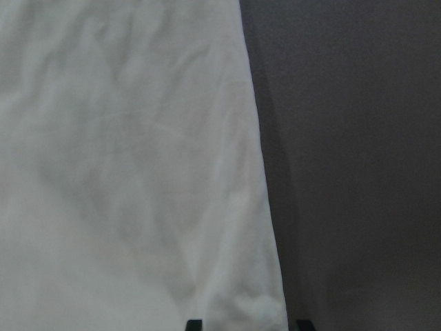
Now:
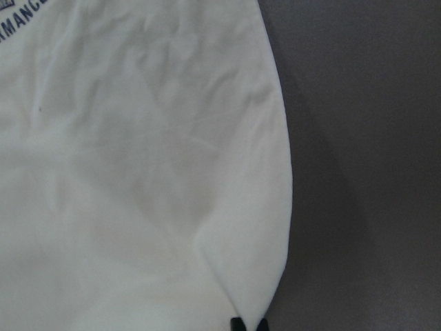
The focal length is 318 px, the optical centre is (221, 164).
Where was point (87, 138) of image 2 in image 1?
[34, 122]
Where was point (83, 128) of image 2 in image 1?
[30, 109]
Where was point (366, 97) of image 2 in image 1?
[356, 82]
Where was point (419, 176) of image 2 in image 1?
[413, 173]
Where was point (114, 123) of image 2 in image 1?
[67, 104]
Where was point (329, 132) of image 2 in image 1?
[313, 121]
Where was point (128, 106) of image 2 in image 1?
[83, 85]
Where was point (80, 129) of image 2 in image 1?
[27, 111]
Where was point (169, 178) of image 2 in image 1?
[129, 170]
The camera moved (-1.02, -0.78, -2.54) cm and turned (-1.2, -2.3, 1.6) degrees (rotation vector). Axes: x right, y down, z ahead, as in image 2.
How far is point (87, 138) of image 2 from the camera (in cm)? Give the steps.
In image 1: (34, 122)
Lens distortion: small
With the camera's turn undone = (34, 122) rotated by (1.2, 2.3, -1.6) degrees = (49, 121)
Disparity in x = 49 - 87 = -38 px
Pixels from centre = 49 - 221 = -172 px
Depth = (focal length * move right - pixels from centre * move ahead) / disparity = (318 * (-1.02) - (-172) * (-2.54)) / (-38) = (-324.36 - 436.88) / (-38) = -761.24 / (-38) = 20.0 cm
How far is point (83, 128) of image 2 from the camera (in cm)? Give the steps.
In image 1: (30, 109)
Lens distortion: small
With the camera's turn undone = (30, 109) rotated by (1.2, 2.3, -1.6) degrees = (45, 109)
Disparity in x = 45 - 83 = -38 px
Pixels from centre = 45 - 221 = -176 px
Depth = (focal length * move right - pixels from centre * move ahead) / disparity = (318 * (-1.02) - (-176) * (-2.54)) / (-38) = (-324.36 - 447.04) / (-38) = -771.4 / (-38) = 20.3 cm
